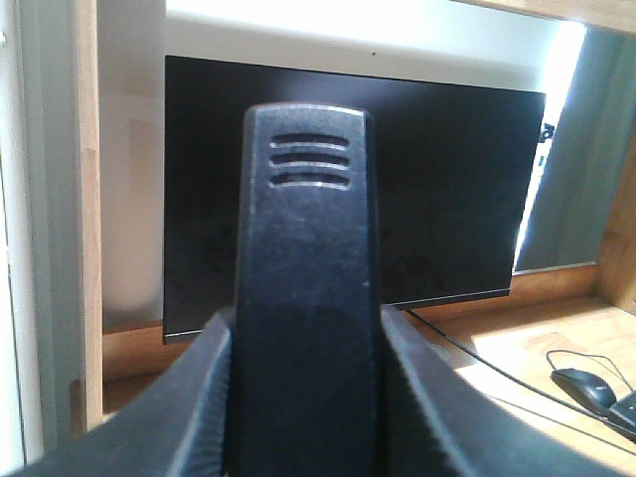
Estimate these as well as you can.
- Depth to the mouse, please. (in mm)
- 793 mm
- Does a 100 mm opening suffice to grasp the mouse across its width? (yes/no)
- Yes
